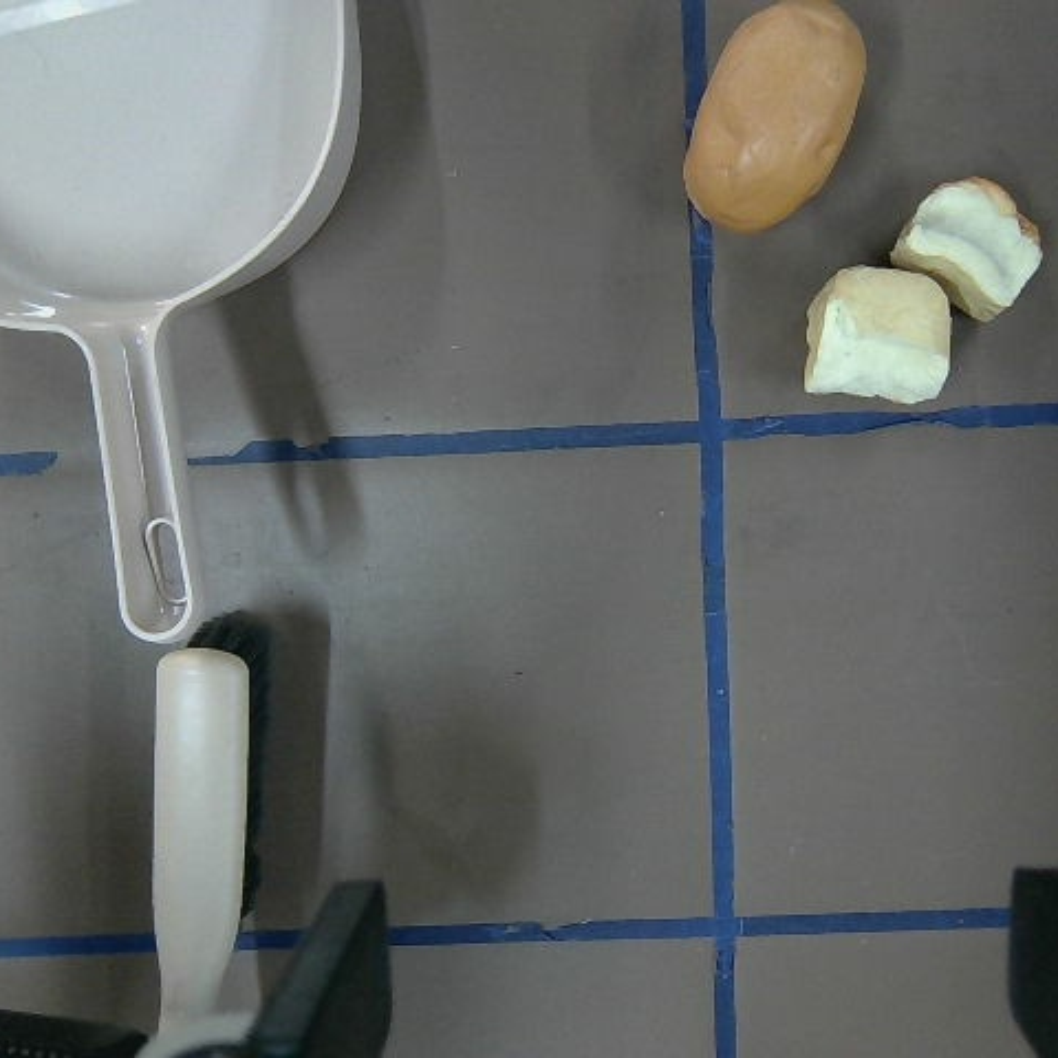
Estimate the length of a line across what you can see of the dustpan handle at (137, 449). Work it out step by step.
Actual span ≈ 12.7 cm
Edge pixels: (117, 328), (169, 643)
Span in pixels = sqrt((169 - 117)^2 + (643 - 328)^2) = 319 px
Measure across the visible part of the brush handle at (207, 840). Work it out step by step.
Actual span ≈ 3.6 cm
Edge pixels: (155, 840), (243, 841)
Span in pixels = sqrt((243 - 155)^2 + (841 - 840)^2) = 88 px
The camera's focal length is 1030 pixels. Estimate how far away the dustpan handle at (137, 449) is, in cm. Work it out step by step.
Distance from the camera = focal length * actual span / span in pixels = 1030 * 12.7 / 319 = 41.0 cm
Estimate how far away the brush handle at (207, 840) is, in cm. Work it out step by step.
Distance from the camera = focal length * actual span / span in pixels = 1030 * 3.6 / 88 = 42.1 cm
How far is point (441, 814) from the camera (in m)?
0.489
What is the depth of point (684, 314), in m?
0.455
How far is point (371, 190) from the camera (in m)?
0.452
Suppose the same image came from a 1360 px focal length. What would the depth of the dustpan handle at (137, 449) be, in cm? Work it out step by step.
Distance from the camera = focal length * actual span / span in pixels = 1360 * 12.7 / 319 = 54.1 cm
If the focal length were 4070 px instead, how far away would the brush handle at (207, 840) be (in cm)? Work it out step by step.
Distance from the camera = focal length * actual span / span in pixels = 4070 * 3.6 / 88 = 166.5 cm
